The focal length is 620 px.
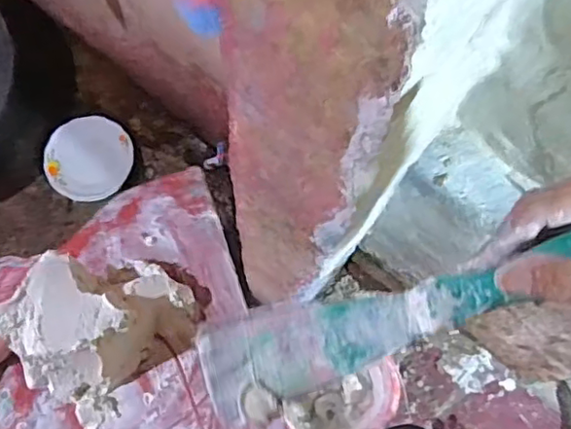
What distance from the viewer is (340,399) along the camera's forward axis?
1.292 m

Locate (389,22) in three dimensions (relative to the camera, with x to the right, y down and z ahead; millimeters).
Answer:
(49, -91, 310)

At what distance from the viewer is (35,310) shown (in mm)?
280

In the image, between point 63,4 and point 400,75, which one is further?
point 63,4

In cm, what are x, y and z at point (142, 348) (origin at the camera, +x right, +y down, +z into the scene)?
(-7.2, 6.8, 30.8)

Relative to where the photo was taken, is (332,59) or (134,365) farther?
(332,59)

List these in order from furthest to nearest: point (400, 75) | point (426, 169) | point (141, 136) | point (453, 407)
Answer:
point (141, 136)
point (453, 407)
point (426, 169)
point (400, 75)

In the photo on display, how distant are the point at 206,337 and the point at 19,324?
0.086 metres

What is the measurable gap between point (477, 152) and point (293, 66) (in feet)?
1.358

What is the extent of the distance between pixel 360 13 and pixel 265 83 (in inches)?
5.71

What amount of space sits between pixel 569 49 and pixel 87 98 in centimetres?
132.0

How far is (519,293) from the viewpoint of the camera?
28.1cm

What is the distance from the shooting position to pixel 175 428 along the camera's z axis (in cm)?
27.8

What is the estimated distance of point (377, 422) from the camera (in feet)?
4.074

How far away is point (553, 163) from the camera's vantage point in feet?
2.294

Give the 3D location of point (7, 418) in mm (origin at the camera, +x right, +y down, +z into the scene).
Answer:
(-139, 102, 299)

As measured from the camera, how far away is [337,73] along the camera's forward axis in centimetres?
38.1

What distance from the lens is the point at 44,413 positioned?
29.6cm

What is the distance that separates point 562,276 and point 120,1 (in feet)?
3.567

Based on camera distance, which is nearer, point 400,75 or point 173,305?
point 173,305

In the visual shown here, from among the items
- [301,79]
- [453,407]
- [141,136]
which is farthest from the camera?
[141,136]

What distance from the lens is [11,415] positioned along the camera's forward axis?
29.9 centimetres

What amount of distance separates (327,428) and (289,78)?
1027 mm
